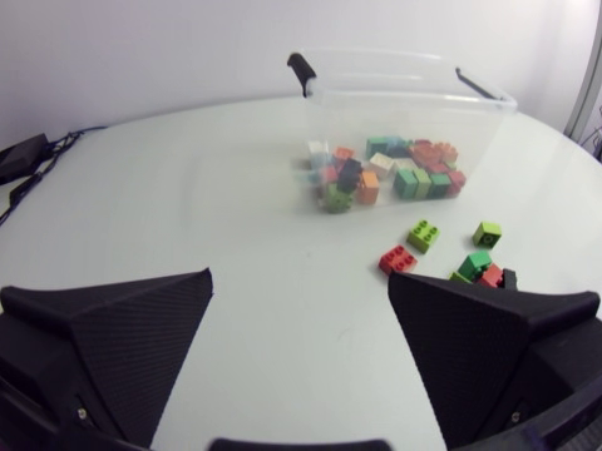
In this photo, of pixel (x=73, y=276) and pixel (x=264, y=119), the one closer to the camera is pixel (x=73, y=276).
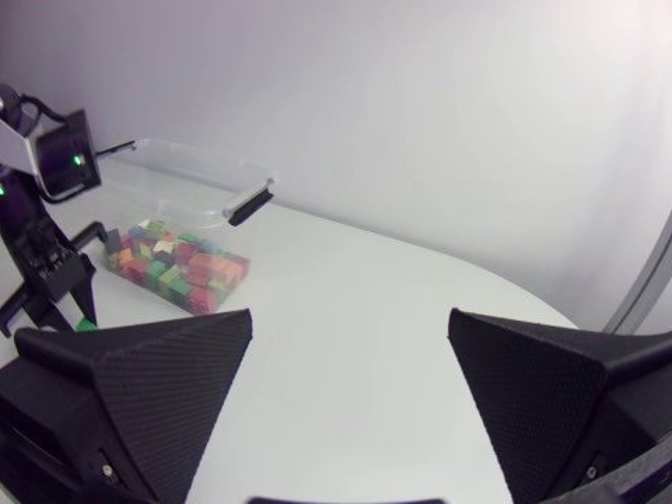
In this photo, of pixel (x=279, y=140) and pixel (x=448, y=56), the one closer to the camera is pixel (x=448, y=56).
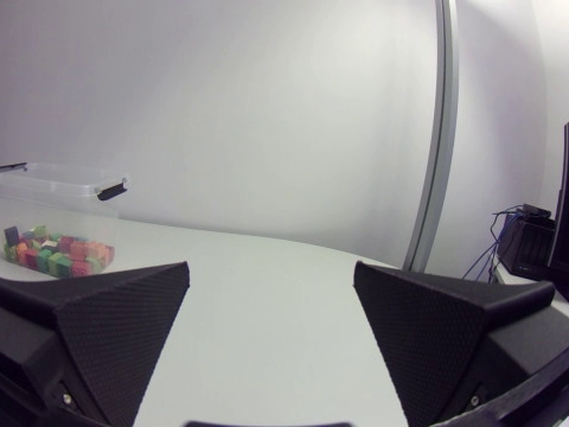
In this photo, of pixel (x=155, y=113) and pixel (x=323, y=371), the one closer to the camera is pixel (x=323, y=371).
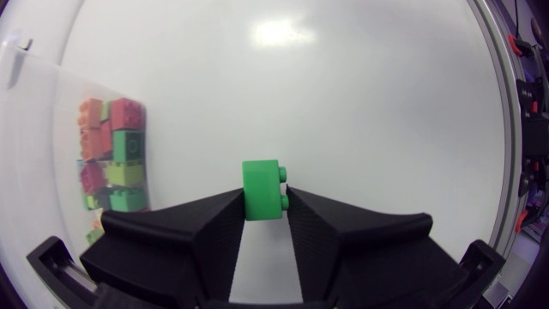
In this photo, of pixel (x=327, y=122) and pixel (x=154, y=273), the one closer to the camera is pixel (x=154, y=273).
